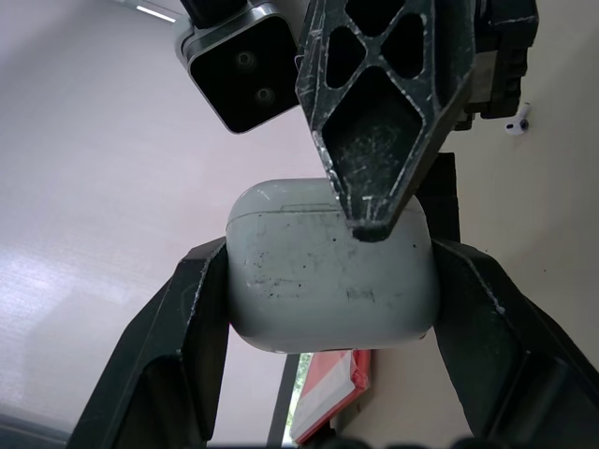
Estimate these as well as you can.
farther-by the spot at (x=299, y=253) vs the spot at (x=354, y=156): 2 cm
the spot at (x=506, y=371) range from camera: 6 cm
the spot at (x=304, y=263) z-depth: 8 cm
the spot at (x=410, y=319) / the spot at (x=299, y=253) distance: 3 cm
proximity winner the spot at (x=234, y=119) vs the spot at (x=410, y=319): the spot at (x=410, y=319)
straight-line distance the spot at (x=389, y=323) to the spot at (x=354, y=156): 4 cm
the spot at (x=389, y=323) z distance from camera: 8 cm
the spot at (x=234, y=119) / the spot at (x=506, y=371) distance: 13 cm
